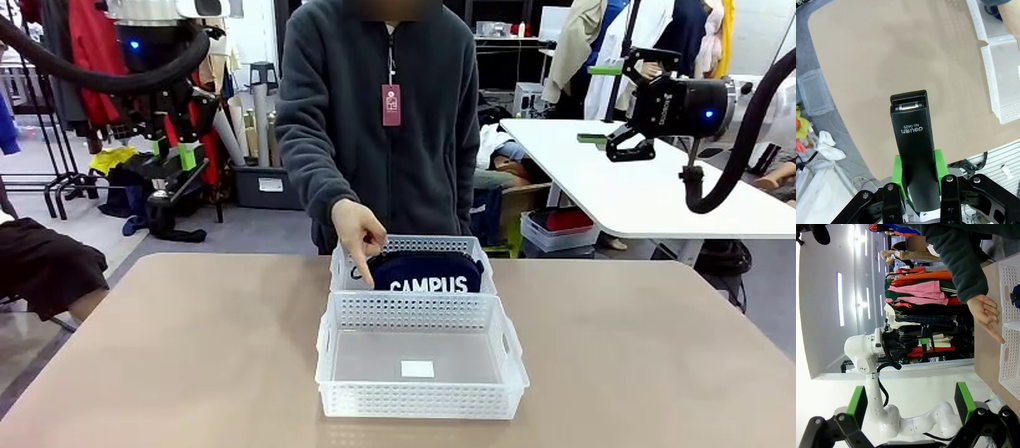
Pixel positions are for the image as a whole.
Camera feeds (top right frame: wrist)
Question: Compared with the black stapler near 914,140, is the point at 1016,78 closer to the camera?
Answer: no

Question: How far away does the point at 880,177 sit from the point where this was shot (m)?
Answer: roughly 0.539 m

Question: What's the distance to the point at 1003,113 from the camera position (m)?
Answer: roughly 0.465 m

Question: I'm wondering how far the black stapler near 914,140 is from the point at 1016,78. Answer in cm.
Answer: roughly 50.4 cm

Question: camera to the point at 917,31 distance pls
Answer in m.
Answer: roughly 0.403 m

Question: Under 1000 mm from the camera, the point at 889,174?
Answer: yes

